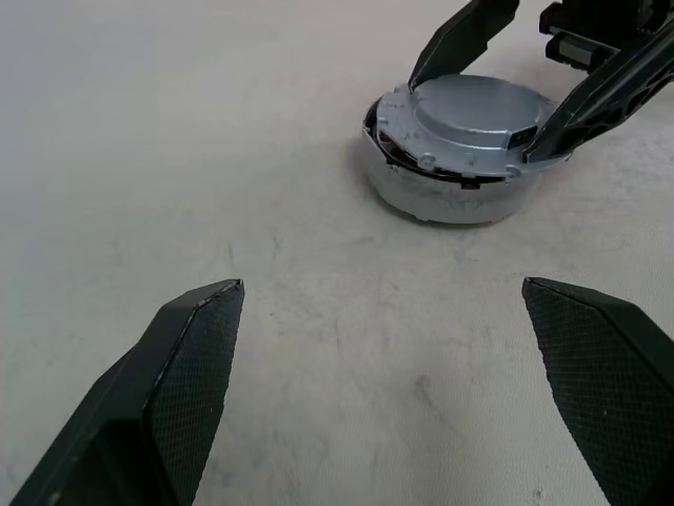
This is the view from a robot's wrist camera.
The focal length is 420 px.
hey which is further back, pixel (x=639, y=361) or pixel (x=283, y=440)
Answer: pixel (x=283, y=440)
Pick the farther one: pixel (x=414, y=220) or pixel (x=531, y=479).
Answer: pixel (x=414, y=220)
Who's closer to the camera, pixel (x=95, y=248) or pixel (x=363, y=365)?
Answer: pixel (x=363, y=365)
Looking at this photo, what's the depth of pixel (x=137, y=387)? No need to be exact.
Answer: ~6 cm
